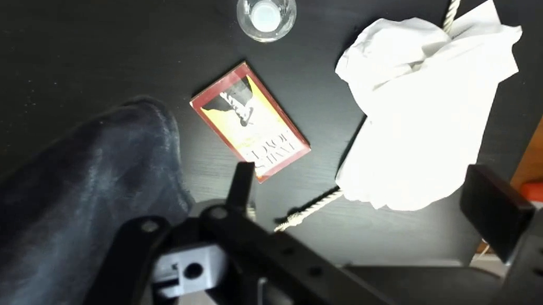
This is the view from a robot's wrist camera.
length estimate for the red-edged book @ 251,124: 19 cm
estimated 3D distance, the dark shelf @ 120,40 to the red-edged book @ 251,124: 24 cm
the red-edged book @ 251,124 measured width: 11 cm
